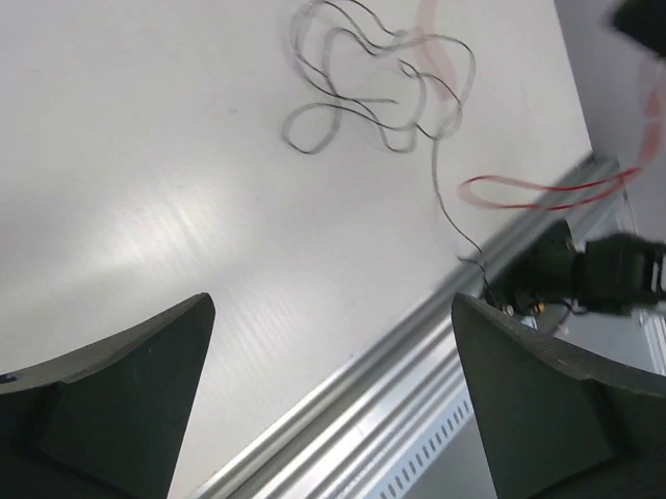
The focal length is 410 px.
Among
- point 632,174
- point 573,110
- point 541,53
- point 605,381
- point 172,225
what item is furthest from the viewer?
point 632,174

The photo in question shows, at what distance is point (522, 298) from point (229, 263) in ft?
1.283

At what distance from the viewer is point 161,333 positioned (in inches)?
4.22

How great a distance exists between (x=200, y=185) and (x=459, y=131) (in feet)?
1.016

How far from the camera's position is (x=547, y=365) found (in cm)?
8.3

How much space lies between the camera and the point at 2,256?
0.249 m

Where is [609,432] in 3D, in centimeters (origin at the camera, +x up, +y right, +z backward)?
(-2.8, 4.4, -6.5)

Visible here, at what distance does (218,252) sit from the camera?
32.3 cm

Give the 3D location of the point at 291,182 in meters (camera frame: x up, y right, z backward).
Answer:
(0.064, -0.038, -0.357)

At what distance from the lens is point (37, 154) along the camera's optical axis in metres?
0.258

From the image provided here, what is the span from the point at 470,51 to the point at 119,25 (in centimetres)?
38.2

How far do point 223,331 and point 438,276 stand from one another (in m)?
0.248

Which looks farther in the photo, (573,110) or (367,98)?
(573,110)

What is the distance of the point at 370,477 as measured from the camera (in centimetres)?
40.7

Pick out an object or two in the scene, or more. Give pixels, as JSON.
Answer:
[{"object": "black strands", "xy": [363, 72]}]

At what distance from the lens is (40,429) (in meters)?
0.064

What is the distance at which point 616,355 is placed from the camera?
0.691 m

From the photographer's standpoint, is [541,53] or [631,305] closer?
[631,305]
